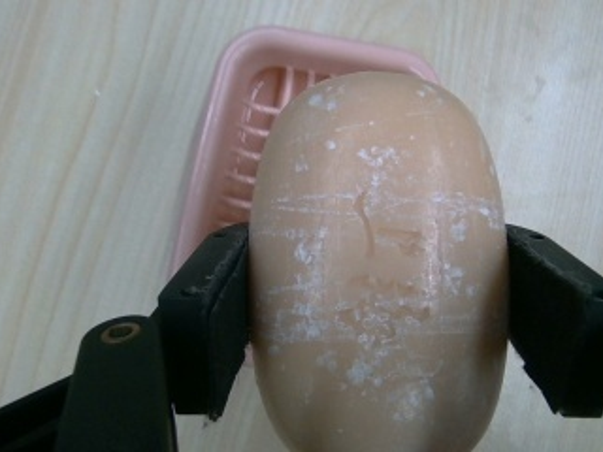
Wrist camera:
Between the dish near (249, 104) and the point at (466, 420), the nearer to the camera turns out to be the point at (466, 420).
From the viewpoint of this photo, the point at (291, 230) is 8 cm away.
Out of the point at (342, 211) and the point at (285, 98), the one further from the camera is the point at (285, 98).
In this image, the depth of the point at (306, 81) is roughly 17 cm.
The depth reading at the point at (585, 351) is 6 cm.
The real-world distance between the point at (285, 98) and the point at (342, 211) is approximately 11 cm.
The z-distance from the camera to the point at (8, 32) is 20 cm.
